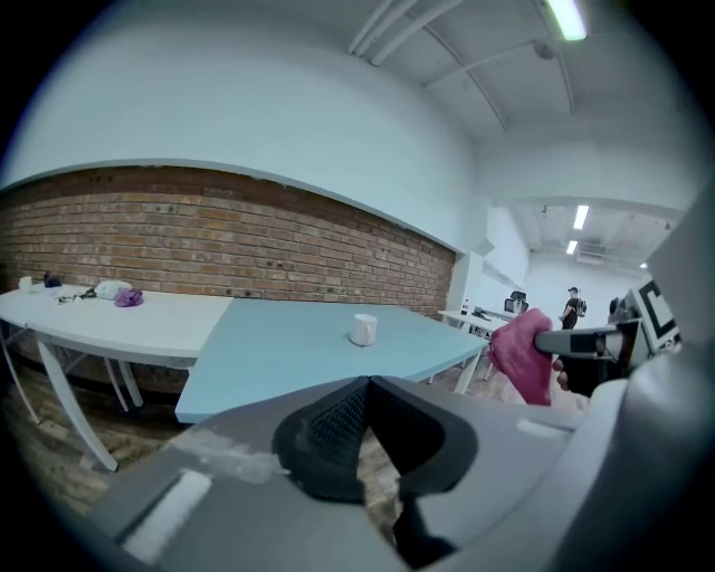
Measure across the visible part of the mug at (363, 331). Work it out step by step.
Physical span ~ 9.9 cm
Opposite edges: (362, 345), (365, 314)
Apparent span = sqrt((365 - 362)**2 + (345 - 314)**2) = 31 px
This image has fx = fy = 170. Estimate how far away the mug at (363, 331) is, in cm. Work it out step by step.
Distance from the camera = focal length * physical span / apparent span = 170 * 9.9 / 31 = 54.3 cm
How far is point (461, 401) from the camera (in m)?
0.064
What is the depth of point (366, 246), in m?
1.130
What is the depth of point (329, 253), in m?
1.006
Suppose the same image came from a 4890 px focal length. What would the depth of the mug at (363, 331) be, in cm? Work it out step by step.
Distance from the camera = focal length * physical span / apparent span = 4890 * 9.9 / 31 = 1561.6 cm
